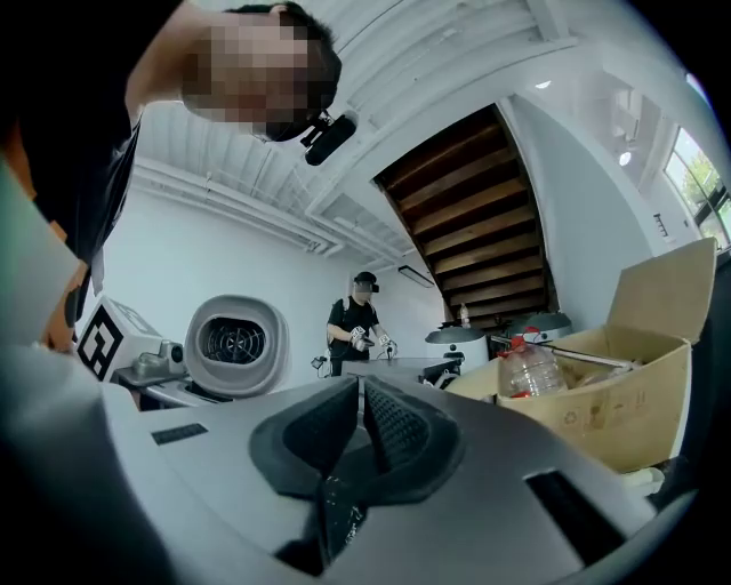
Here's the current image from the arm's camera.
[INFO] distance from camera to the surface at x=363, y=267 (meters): 3.12
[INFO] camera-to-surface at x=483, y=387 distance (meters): 0.43
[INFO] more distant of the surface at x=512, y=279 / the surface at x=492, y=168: surface at x=512, y=279
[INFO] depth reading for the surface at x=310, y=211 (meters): 1.74
